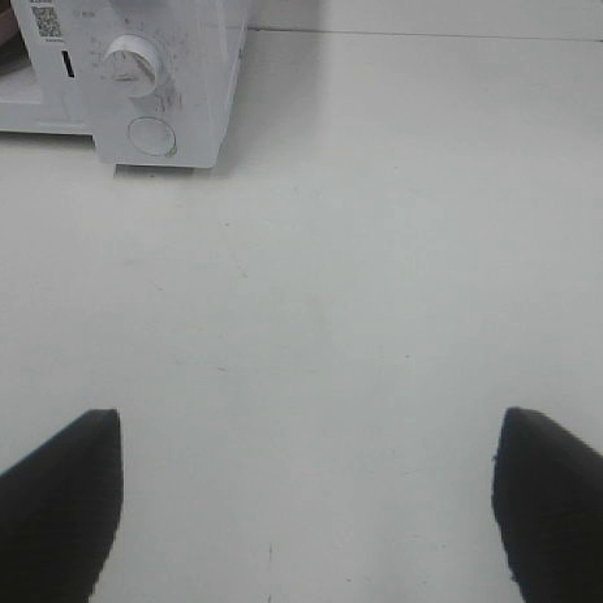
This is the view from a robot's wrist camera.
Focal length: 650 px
Figure out if the end effector must move up or down in its own image frame to point at the microwave at 136,74.
(1) up
(2) down
(1) up
How far is the microwave at 136,74 beyond where the jaws currently end, along the gripper axis?
(1) 626 mm
(2) 361 mm
(2) 361 mm
The microwave at 136,74, left of the hand or right of it?
(1) left
(2) right
(1) left
